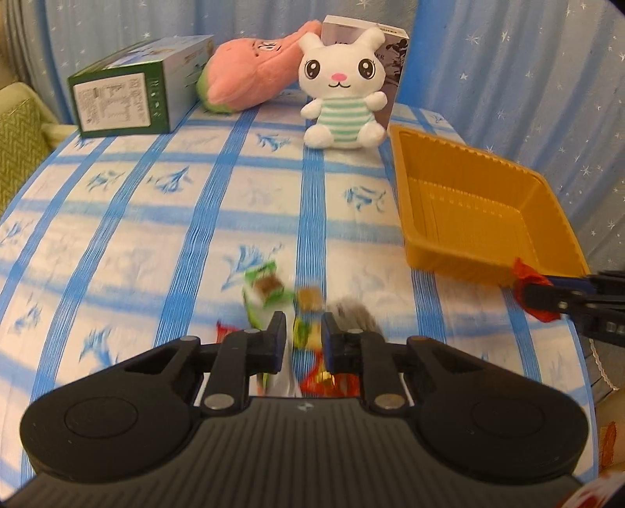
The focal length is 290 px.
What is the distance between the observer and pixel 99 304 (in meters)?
0.226

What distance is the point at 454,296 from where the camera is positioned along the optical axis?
0.905ft

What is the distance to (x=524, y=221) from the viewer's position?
363 mm

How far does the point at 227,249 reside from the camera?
0.285 m

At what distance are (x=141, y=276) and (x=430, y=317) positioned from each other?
284mm

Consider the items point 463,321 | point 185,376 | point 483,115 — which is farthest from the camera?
point 483,115

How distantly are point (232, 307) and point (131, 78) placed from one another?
0.383 meters

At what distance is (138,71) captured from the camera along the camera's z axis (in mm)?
328

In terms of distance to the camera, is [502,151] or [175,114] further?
[502,151]

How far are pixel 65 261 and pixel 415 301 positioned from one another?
1.249 ft

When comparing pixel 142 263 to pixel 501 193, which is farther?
pixel 501 193

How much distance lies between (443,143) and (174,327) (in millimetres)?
389

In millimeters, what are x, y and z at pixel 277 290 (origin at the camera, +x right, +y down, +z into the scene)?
(-24, 37, 250)

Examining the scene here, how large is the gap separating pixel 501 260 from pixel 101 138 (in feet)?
1.992

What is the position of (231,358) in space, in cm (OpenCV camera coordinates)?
(-2.2, 3.3, 8.1)

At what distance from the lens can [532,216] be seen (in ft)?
1.145

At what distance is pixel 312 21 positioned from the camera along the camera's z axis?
0.363 meters

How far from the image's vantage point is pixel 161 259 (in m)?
0.268

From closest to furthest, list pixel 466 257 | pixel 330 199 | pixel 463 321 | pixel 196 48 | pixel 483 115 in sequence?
pixel 466 257, pixel 463 321, pixel 330 199, pixel 196 48, pixel 483 115

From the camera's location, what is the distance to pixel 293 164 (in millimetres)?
383

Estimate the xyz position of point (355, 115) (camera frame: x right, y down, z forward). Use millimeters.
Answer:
(70, -182, 371)

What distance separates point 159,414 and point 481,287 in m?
0.330
